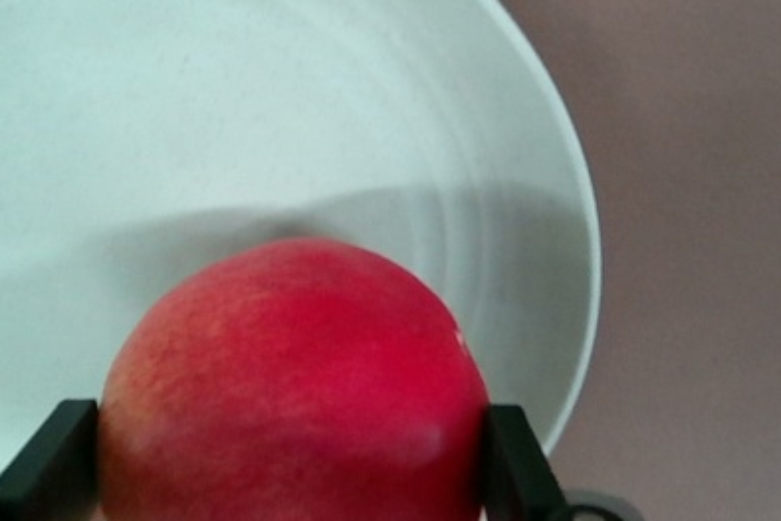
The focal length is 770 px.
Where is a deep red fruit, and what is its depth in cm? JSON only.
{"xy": [292, 407], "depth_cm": 12.9}
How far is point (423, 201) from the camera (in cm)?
19.0
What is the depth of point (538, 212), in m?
0.182
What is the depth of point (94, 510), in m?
0.149
